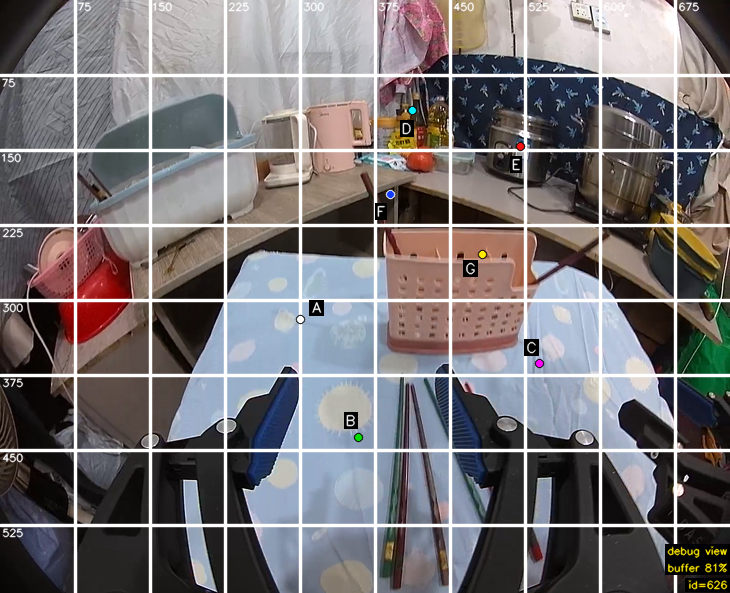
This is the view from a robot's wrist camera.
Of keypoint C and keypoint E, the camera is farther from keypoint E.
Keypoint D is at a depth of 0.991 m.
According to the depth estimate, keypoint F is 0.838 m from the camera.
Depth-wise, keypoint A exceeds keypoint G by 0.087 m.
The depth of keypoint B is 0.274 m.
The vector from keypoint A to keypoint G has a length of 0.271 m.
